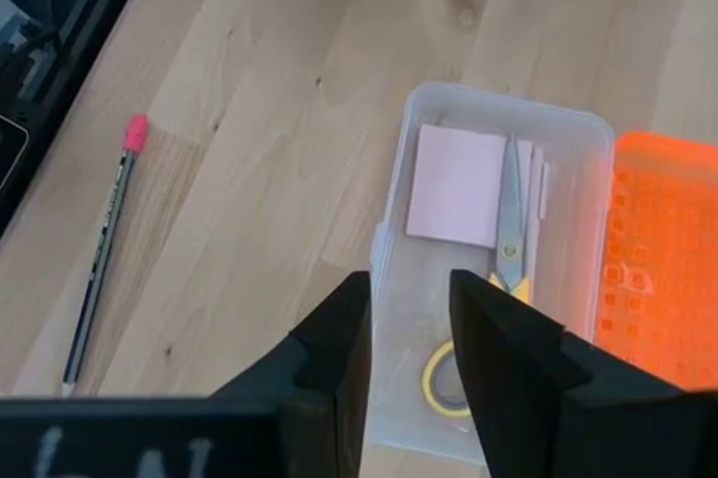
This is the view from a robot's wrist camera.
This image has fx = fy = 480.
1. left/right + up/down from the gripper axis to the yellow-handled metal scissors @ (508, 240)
The in-plane displacement from the gripper axis to the yellow-handled metal scissors @ (508, 240) amounts to 8.3 cm to the right and 7.2 cm down.
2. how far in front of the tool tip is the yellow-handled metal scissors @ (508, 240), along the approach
The remaining forward travel before the fingers are even with the yellow-handled metal scissors @ (508, 240) is 19.6 cm.
